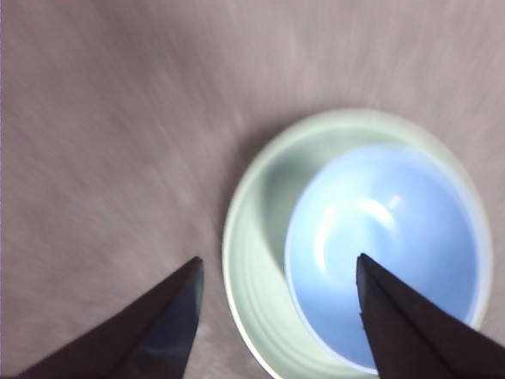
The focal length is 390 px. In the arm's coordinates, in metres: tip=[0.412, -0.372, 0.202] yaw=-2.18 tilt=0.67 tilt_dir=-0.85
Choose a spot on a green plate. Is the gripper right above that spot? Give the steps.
Green plate: at (277, 339)
Spot straight below the gripper: (242, 278)
Offset right in the picture ≈ 0.027 m
Offset up in the picture ≈ -0.041 m
Picture right, in the arm's axes = (cos(yaw), sin(yaw)) = (cos(-2.18), sin(-2.18)) = (-0.572, -0.820)
Picture up, in the arm's axes = (-sin(yaw), cos(yaw)) = (0.820, -0.572)
Move = offset right × picture right + offset up × picture up = 0.027 × (-0.572, -0.820) + (-0.041) × (0.820, -0.572) = (-0.049, 0.001) m
Goal = tip + move = (0.412, -0.372) + (-0.049, 0.001) = (0.363, -0.371) m
Length of the move = √((-0.049)² + 0.001²) = 0.049 m
Lined up (within 0.02 m)? 0.049 ≥ 0.02, so no
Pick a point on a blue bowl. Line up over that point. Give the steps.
Blue bowl: at (384, 202)
Spot straight below the gripper: (242, 278)
Offset right in the picture ≈ 0.112 m
Offset up in the picture ≈ 0.059 m
Picture right, in the arm's axes = (cos(yaw), sin(yaw)) = (cos(-2.18), sin(-2.18)) = (-0.572, -0.820)
Picture up, in the arm's axes = (-sin(yaw), cos(yaw)) = (0.820, -0.572)
Move = offset right × picture right + offset up × picture up = 0.112 × (-0.572, -0.820) + 0.059 × (0.820, -0.572) = (-0.016, -0.126) m
Goal = tip + move = (0.412, -0.372) + (-0.016, -0.126) = (0.396, -0.498) m
Length of the move = √((-0.016)² + (-0.126)²) = 0.127 m
Lined up already (within 0.02 m)? 0.127 ≥ 0.02, so no
